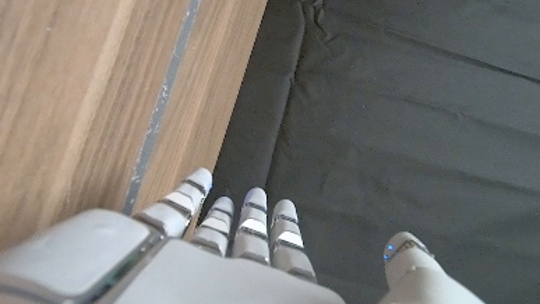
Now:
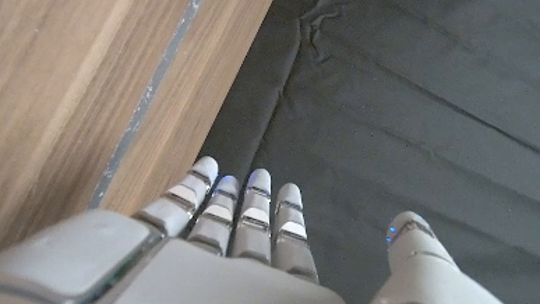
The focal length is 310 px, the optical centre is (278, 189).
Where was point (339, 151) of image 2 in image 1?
[360, 128]
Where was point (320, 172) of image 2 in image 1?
[343, 153]
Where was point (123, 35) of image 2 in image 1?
[132, 31]
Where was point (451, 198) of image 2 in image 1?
[485, 158]
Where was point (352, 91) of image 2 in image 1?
[365, 65]
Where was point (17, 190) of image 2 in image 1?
[52, 199]
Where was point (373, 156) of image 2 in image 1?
[396, 128]
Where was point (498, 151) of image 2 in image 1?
[531, 100]
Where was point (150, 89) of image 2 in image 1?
[165, 88]
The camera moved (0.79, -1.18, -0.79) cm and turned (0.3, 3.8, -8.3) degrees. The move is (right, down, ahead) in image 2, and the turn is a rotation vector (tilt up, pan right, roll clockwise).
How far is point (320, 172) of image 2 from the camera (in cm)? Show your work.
Match in image 1: (343, 153)
Lens distortion: small
Corrected for the turn = (343, 153) rotated by (-0.3, -3.8, 8.3) degrees = (326, 163)
Parallax in y = 163 − 172 = -9 px, too small to triangulate
Estimated depth ≈ 51.8 cm
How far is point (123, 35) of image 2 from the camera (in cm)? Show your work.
Match in image 1: (132, 31)
Lens distortion: small, but non-square pixels can throw off triangulation
Estimated depth ≈ 18.0 cm
